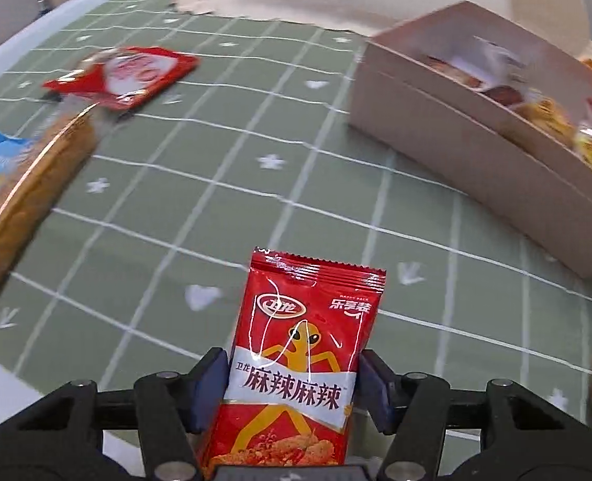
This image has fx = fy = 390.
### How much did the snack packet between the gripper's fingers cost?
I can't tell the packet's price from the photo.

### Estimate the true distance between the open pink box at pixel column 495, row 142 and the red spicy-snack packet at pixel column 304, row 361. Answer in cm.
~17 cm

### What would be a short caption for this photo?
Robot gripper at a snack packet

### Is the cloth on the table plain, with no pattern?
No, it has a pattern of pale lines with small shapes such as hearts.

